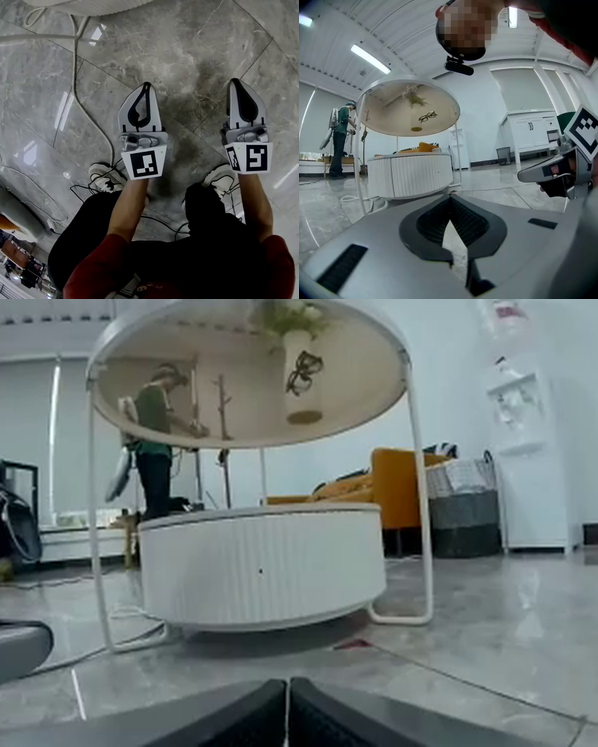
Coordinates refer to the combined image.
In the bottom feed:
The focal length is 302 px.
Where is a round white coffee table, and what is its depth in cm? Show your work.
Location: (261, 566)
Edges: (258, 509), (264, 629)
Span in the image = sqrt((264 - 258)^2 + (629 - 509)^2) = 120 px
Real span: about 14.7 cm
Depth = focal length * real span / span in the image = 302 * 14.7 / 120 = 37.0 cm
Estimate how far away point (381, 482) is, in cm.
137.8
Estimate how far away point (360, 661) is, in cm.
34.6
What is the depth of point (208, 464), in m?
3.50
